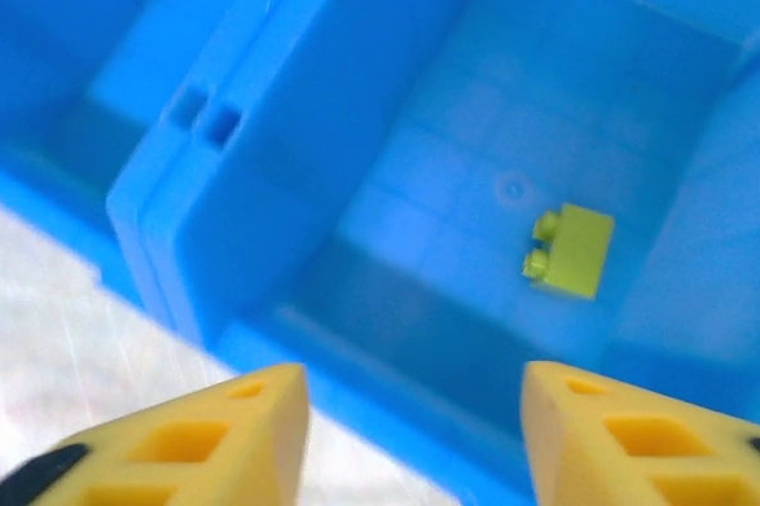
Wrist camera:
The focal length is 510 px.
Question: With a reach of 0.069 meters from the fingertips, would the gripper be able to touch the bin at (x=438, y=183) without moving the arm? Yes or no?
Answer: No

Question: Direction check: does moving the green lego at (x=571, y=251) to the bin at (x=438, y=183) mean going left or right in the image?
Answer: Left

